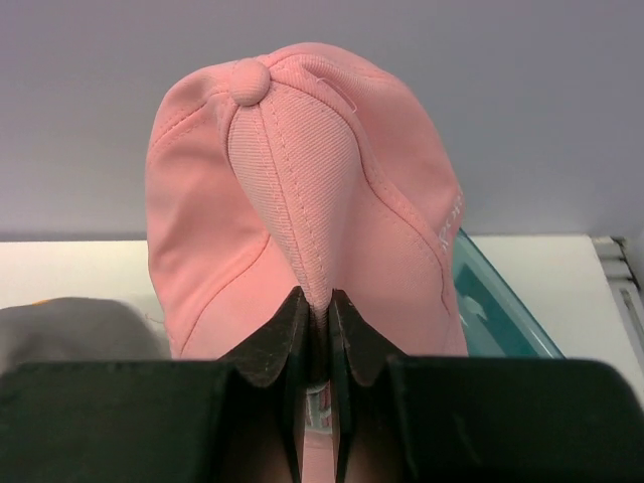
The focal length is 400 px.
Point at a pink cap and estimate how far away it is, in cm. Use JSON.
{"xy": [300, 170], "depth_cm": 12.6}
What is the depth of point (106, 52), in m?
0.345
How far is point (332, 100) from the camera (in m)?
0.134
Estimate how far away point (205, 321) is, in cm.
17.9
